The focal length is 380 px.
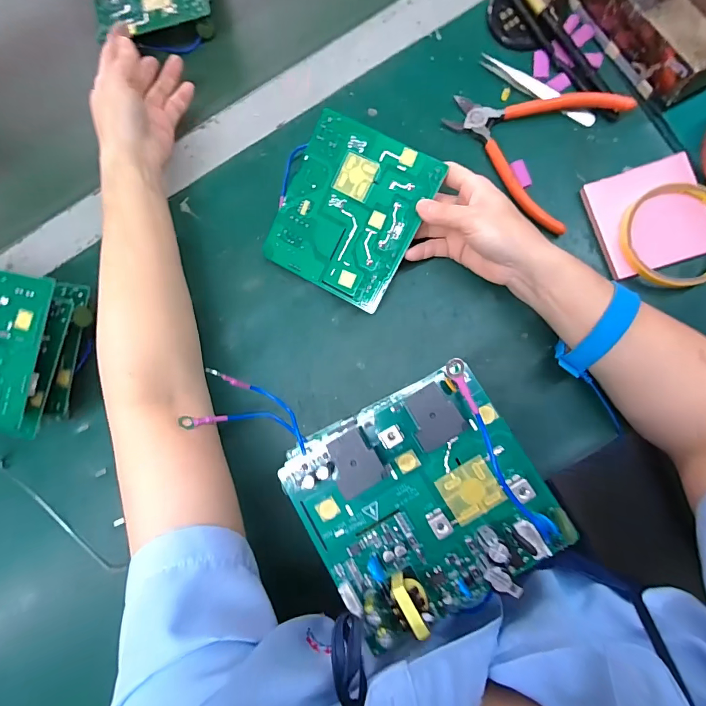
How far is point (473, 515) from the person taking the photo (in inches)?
8.49

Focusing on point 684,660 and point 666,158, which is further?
point 666,158

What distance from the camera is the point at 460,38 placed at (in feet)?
1.163

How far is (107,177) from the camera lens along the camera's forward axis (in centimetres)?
29.6

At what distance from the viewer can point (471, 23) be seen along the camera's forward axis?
13.94 inches

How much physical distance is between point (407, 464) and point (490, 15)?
0.412m

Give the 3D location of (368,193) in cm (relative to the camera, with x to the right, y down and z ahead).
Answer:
(1.3, -13.2, 31.4)

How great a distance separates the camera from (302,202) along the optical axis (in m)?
0.327

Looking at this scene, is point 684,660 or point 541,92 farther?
point 541,92

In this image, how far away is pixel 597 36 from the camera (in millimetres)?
336

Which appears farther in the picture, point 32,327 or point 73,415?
point 73,415

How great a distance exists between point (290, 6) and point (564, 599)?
58.0cm

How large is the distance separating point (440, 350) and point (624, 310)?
13.5cm

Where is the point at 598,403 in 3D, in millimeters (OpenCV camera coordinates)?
(198, 40, 306)

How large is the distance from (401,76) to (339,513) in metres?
0.384

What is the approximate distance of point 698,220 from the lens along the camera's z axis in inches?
12.30

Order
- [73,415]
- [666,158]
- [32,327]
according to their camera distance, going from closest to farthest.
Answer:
[32,327], [666,158], [73,415]

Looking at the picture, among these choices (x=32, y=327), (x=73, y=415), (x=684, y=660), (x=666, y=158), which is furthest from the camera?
(x=73, y=415)

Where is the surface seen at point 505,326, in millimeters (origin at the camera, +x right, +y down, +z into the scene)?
(132, -23, 328)

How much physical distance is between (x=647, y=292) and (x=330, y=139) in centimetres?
30.1

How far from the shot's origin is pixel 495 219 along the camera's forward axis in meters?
0.274

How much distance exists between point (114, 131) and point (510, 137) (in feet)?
1.084

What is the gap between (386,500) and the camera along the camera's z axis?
22.1cm
